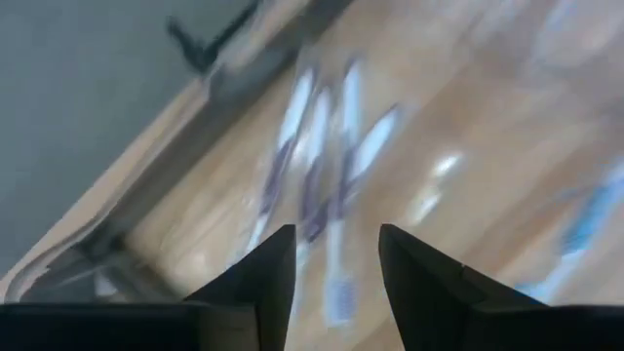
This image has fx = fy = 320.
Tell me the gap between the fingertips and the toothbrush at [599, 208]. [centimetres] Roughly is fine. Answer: ~23 cm
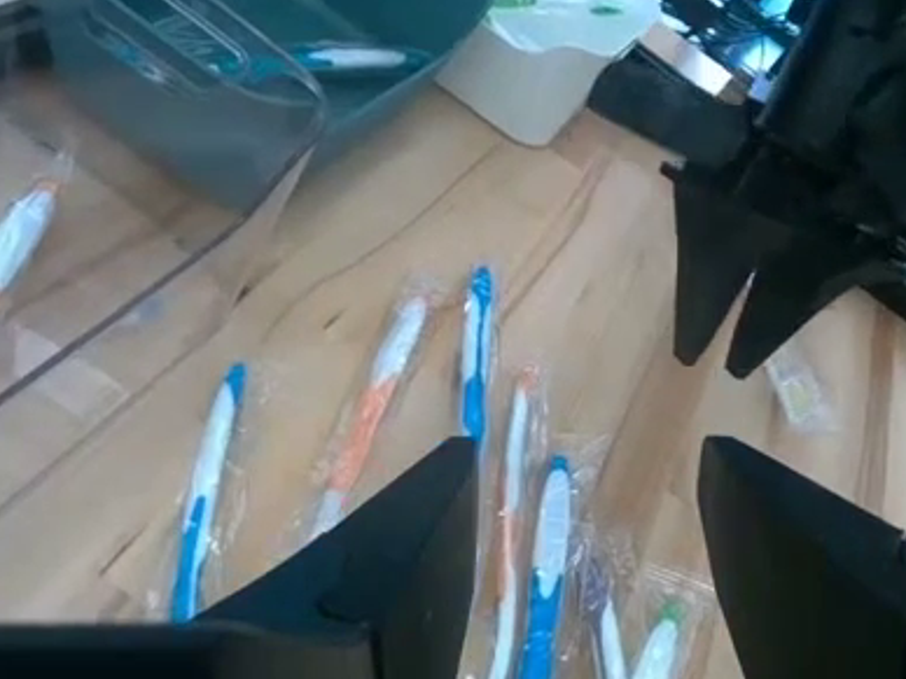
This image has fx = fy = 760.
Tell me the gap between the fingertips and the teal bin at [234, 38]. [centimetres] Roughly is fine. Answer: ~23 cm
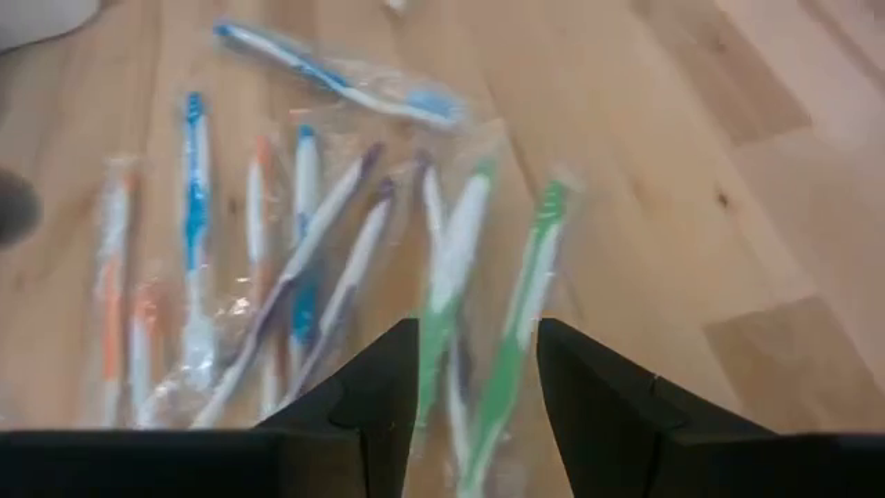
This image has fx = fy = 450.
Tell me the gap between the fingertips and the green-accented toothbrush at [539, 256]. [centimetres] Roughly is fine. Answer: ~9 cm
